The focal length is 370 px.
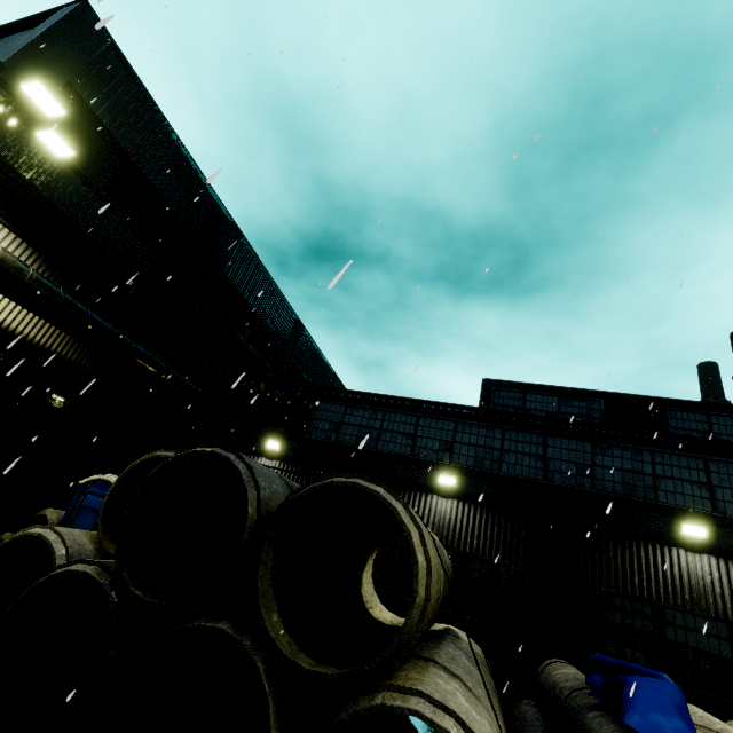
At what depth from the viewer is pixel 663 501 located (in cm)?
958

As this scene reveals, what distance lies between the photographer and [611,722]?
4.71 m

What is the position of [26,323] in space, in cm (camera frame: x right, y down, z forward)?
(-979, -124, 1056)

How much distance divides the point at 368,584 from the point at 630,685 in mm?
4901

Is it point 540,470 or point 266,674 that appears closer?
point 266,674

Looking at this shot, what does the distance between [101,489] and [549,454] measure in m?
12.3

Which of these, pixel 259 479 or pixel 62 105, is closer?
pixel 259 479

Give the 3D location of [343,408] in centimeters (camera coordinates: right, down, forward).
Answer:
(-85, 151, 1323)

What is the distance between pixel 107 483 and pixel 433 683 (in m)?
9.30

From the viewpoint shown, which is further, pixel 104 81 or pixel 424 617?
pixel 104 81

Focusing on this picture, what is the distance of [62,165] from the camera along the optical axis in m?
11.0

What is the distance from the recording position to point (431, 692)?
3416 millimetres

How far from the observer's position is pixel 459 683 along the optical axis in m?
4.11

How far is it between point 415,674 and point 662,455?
32.4 feet

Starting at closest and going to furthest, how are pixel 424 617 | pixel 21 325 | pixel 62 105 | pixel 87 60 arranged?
pixel 424 617
pixel 62 105
pixel 21 325
pixel 87 60

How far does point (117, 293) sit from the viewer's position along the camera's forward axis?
12.9 metres

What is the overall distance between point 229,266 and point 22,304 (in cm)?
943

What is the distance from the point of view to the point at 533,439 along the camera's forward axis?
36.5 ft

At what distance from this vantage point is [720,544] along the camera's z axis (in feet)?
28.8

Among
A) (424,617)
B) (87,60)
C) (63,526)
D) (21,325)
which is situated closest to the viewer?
(424,617)

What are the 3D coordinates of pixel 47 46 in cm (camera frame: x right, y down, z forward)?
(-886, -889, 1018)

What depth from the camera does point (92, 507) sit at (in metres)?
9.07

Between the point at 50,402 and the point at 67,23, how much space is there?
11084 mm
